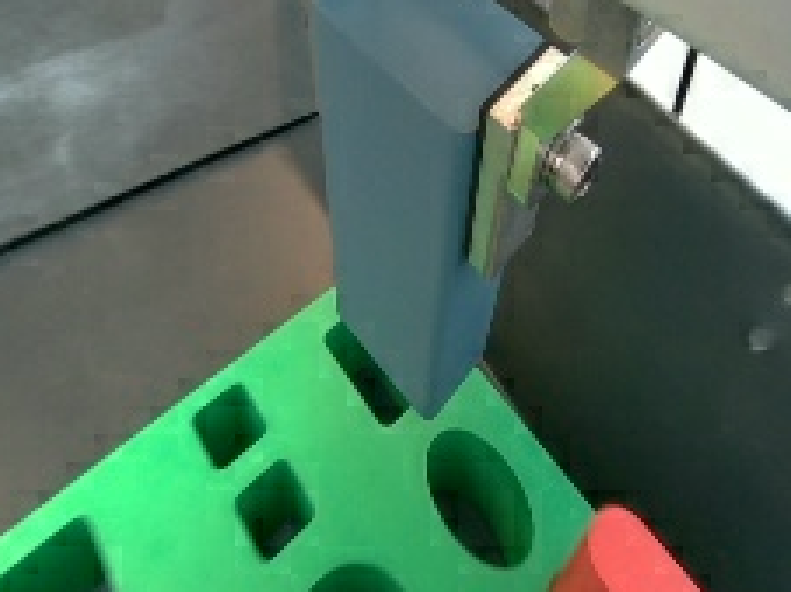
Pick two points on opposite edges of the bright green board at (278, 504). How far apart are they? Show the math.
Actual size ≈ 23.7 cm
Edges: (43, 504), (586, 504)
Size in the image = 586 − 43 = 543 px
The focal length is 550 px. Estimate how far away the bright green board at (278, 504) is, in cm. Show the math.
Depth = focal length × actual size ÷ size in the image = 550 × 23.7 ÷ 543 = 24.0 cm
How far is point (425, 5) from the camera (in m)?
0.13
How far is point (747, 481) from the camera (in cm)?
23.2
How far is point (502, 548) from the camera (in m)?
0.28
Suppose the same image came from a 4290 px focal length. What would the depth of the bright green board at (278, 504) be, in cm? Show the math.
Depth = focal length × actual size ÷ size in the image = 4290 × 23.7 ÷ 543 = 187.2 cm
